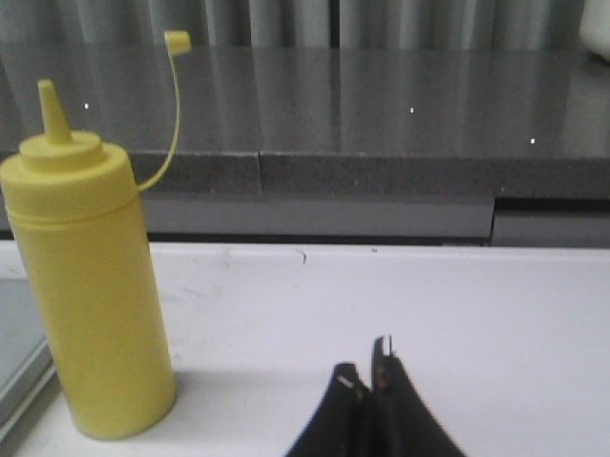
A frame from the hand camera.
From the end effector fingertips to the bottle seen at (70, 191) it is 8.6 inches.
